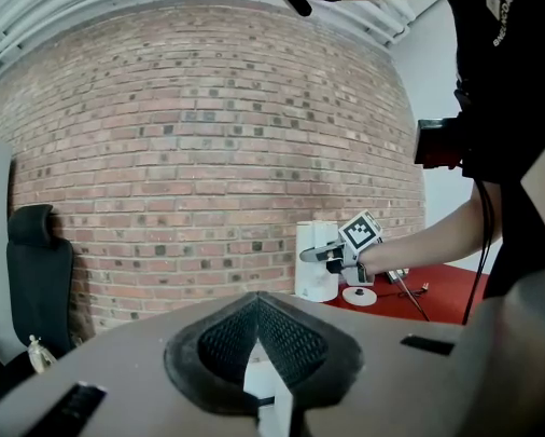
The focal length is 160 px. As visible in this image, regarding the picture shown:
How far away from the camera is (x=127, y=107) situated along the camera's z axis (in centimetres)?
43.4

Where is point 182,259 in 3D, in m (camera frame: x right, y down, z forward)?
(-0.337, 0.158, 0.549)

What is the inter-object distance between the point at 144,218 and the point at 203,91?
57.1 centimetres

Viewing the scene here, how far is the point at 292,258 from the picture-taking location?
689mm

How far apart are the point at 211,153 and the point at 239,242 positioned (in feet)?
1.177

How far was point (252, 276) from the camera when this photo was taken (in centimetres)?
63.9

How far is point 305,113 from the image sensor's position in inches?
26.71

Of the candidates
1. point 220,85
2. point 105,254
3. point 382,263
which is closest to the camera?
point 382,263

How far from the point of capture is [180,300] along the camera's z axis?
1.803 feet

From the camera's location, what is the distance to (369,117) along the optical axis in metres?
0.813

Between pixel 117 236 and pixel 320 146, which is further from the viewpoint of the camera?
pixel 320 146

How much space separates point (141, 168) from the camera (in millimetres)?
482

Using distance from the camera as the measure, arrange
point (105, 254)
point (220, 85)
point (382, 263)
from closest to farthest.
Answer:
point (382, 263) → point (105, 254) → point (220, 85)

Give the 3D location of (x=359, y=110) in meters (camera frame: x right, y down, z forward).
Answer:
(0.510, -0.607, 0.785)

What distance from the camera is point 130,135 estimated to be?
1.491 ft

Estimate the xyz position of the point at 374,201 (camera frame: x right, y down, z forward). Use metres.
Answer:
(0.559, -0.091, 0.829)

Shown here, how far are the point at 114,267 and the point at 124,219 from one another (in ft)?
0.664

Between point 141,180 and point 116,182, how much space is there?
0.365ft

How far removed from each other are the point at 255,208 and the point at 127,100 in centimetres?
72.9

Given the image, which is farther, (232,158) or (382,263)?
(232,158)

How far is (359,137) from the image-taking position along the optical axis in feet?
2.569

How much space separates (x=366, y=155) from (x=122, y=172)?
3.772 ft

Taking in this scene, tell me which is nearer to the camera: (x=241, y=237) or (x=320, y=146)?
(x=241, y=237)
